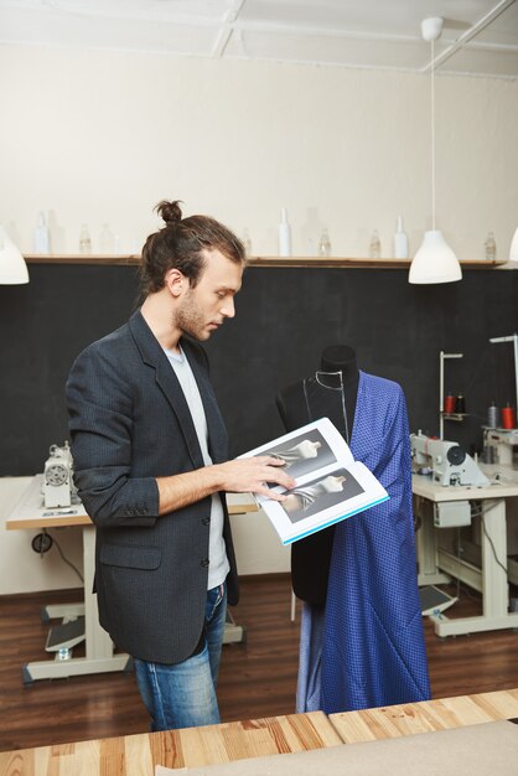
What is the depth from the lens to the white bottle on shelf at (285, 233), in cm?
448.0
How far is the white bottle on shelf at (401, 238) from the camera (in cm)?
461.7
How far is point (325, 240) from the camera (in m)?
4.59
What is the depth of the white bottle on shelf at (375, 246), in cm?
466.4
